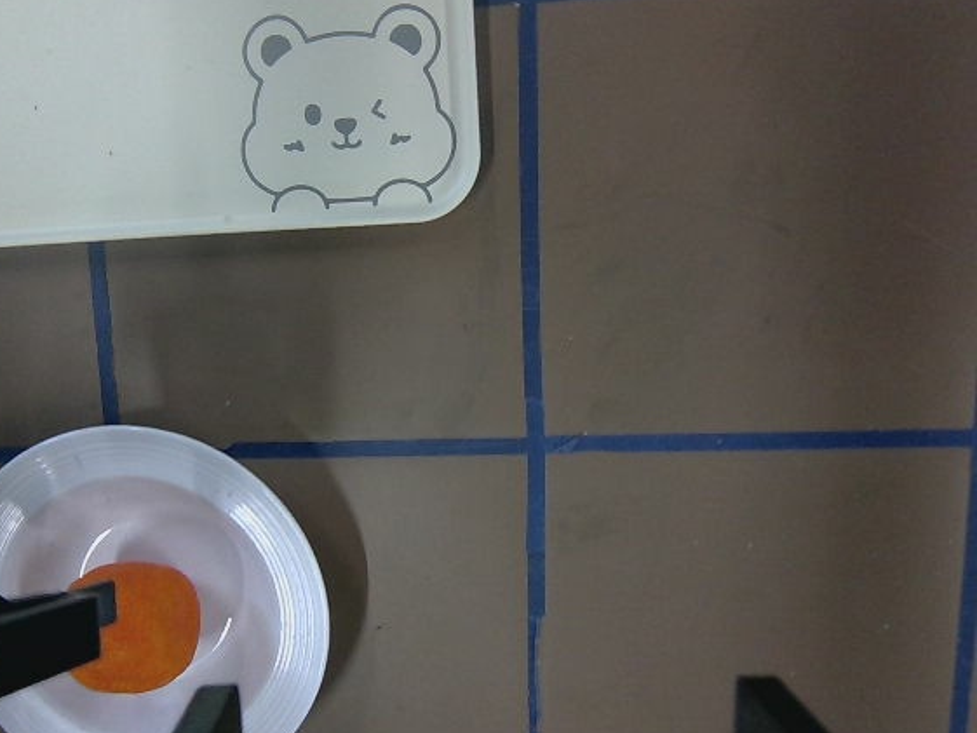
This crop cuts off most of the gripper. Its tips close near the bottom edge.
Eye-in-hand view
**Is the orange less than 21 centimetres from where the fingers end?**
no

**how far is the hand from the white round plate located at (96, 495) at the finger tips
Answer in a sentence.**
The gap from the gripper tips to the white round plate is around 36.0 centimetres.

